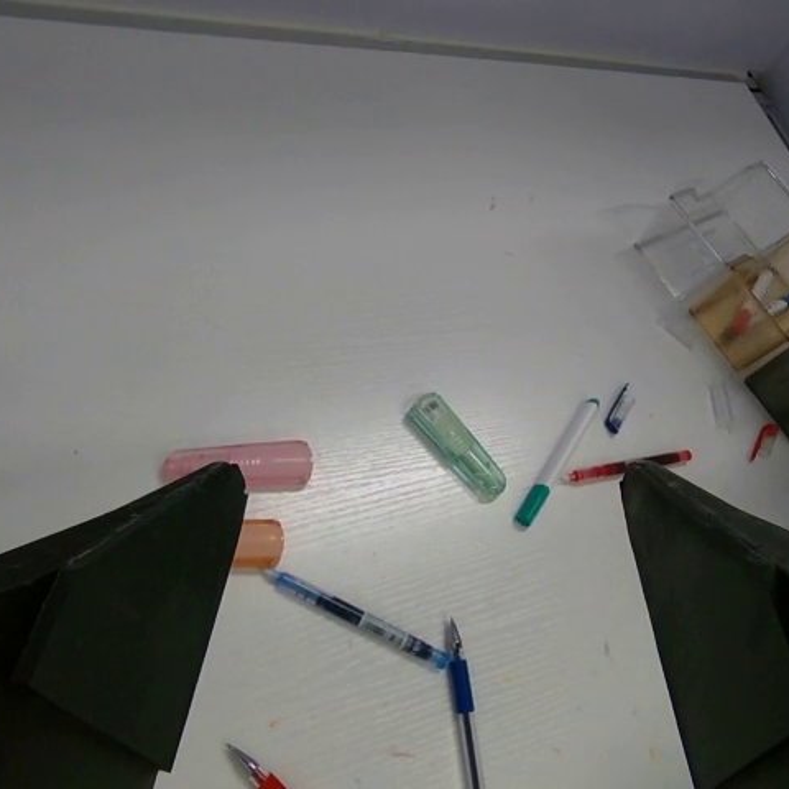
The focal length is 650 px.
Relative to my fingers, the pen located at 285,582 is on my left.
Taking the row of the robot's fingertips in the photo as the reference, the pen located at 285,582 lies below it.
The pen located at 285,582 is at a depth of 361 mm.
